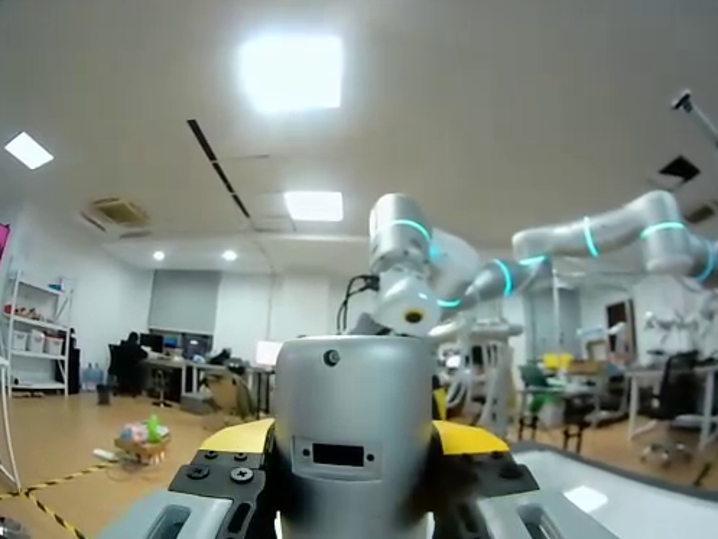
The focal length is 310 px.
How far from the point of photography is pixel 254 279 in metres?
5.008

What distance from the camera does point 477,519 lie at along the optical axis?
46 millimetres

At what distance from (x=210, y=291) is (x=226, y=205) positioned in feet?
7.196

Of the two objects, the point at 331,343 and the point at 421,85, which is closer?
the point at 331,343

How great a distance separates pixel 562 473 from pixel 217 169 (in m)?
3.125

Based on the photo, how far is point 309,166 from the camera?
2.691 metres

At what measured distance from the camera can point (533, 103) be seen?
1.703 meters

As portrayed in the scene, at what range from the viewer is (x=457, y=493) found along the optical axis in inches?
2.25

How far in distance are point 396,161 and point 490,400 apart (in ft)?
6.943

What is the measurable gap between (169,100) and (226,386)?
294.4 cm

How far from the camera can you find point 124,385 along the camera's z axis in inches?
148.61

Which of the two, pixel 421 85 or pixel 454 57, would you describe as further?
pixel 421 85

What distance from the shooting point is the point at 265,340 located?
15.501 ft

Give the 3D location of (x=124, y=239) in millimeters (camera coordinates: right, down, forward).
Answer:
(-3706, -562, 3815)

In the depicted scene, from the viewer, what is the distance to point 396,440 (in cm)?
7.2

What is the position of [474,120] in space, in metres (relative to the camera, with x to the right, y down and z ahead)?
(0.865, -1.141, 2.010)

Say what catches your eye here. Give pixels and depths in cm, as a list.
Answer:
- probe (356, 499): 6.6 cm

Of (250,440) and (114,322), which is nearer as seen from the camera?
(250,440)
